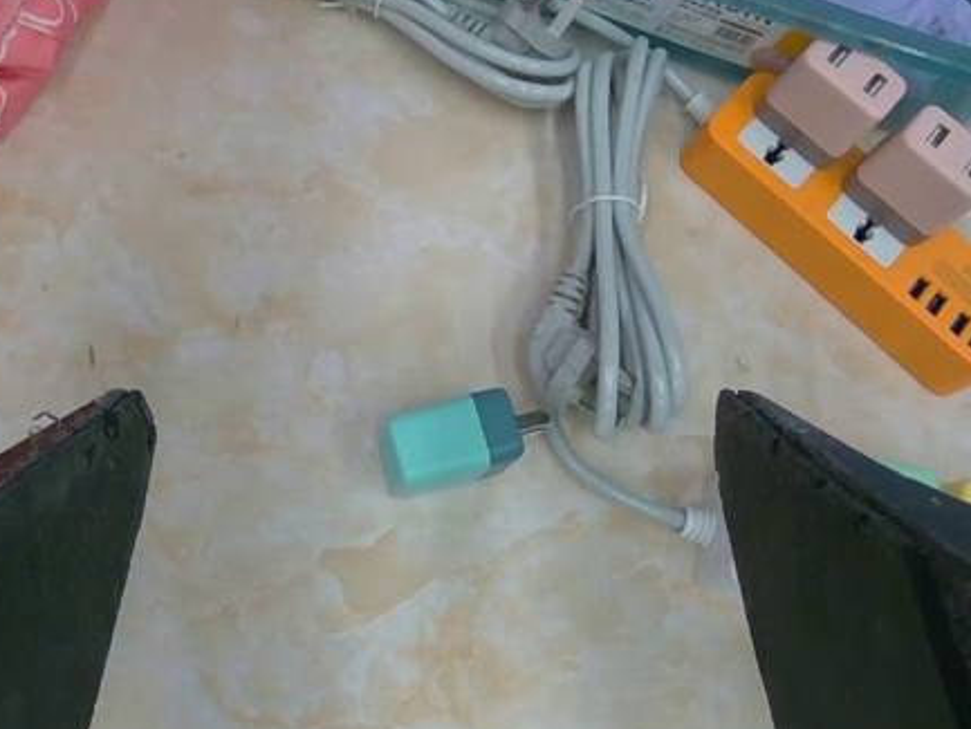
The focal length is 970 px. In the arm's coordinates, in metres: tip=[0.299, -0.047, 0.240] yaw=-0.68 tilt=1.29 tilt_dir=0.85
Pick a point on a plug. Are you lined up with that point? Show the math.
Plug: at (451, 443)
Spot straight below the gripper: (346, 590)
Error right in the picture ≈ 0.032 m
Error up in the picture ≈ 0.045 m
Picture right, in the arm's axes = (cos(yaw), sin(yaw)) = (cos(-0.68), sin(-0.68)) = (0.778, -0.629)
Picture up, in the arm's axes = (-sin(yaw), cos(yaw)) = (0.629, 0.778)
Move = error right × picture right + error up × picture up = 0.032 × (0.778, -0.629) + 0.045 × (0.629, 0.778) = (0.053, 0.015) m
Goal = tip + move = (0.299, -0.047) + (0.053, 0.015) = (0.352, -0.032) m
Length of the move = √(0.053² + 0.015²) = 0.055 m
Lined up (within 0.02 m)? 0.055 ≥ 0.02, so no
